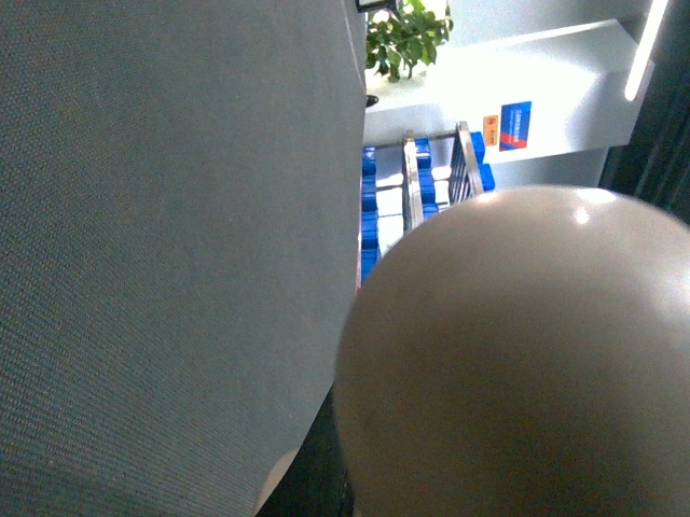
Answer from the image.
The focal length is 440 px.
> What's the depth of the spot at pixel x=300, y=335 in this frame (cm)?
47.1 centimetres.
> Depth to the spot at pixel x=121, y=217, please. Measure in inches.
8.4 inches.
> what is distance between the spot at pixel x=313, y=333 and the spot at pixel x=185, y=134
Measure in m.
0.301 metres.
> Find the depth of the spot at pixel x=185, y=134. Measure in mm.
281 millimetres.
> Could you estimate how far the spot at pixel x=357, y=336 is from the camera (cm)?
7.3 centimetres.
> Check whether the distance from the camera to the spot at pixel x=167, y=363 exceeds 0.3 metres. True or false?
False.
